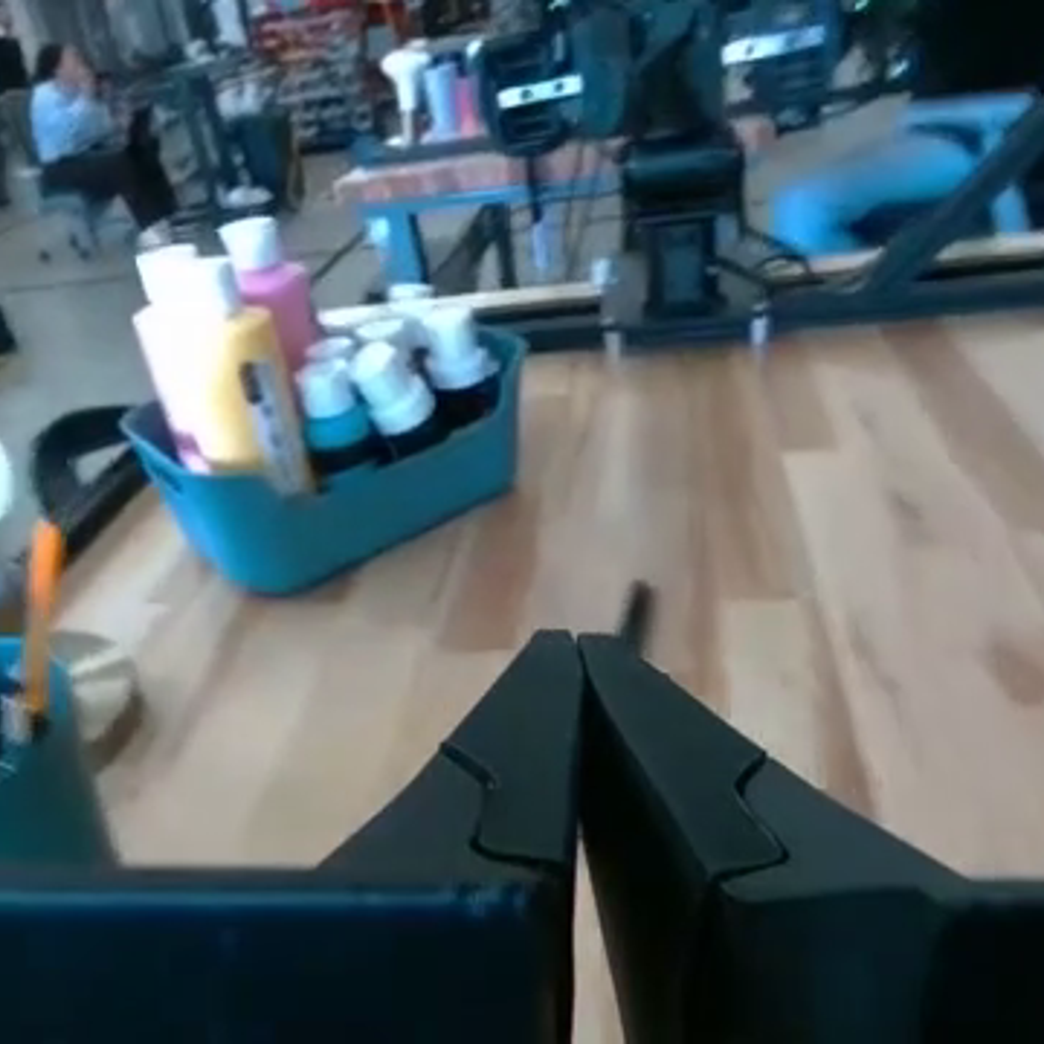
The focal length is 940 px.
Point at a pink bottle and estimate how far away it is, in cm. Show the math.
Position in the image: (274, 279)
Edge pixels: (234, 221), (311, 344)
Apparent size = sqrt((311 - 234)^2 + (344 - 221)^2) = 145 px
True size ≈ 7.5 cm
Depth = focal length * true size / apparent size = 940 * 7.5 / 145 = 48.6 cm
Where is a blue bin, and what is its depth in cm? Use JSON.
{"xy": [282, 540], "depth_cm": 45.7}
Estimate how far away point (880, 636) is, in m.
0.386
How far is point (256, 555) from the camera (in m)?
0.461
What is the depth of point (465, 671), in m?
0.409
